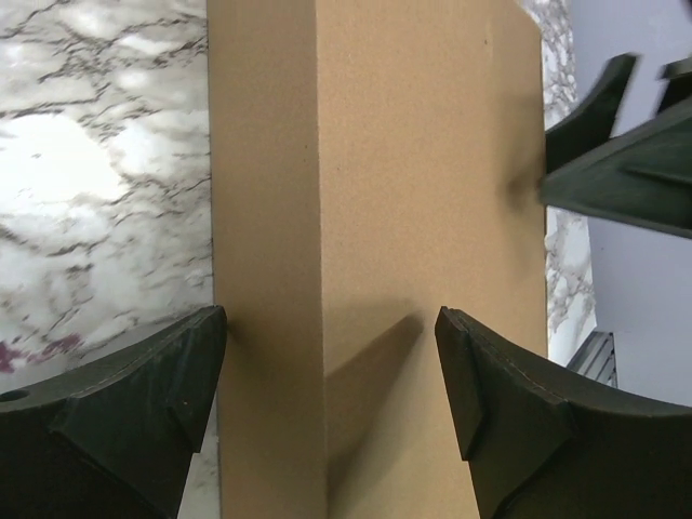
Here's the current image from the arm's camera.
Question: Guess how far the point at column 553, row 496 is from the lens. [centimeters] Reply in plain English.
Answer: Around 7 cm.

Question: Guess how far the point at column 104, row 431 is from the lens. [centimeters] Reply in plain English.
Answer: Around 8 cm.

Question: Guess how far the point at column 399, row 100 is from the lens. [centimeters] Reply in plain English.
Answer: Around 14 cm.

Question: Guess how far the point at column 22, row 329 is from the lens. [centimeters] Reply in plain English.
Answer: Around 12 cm.

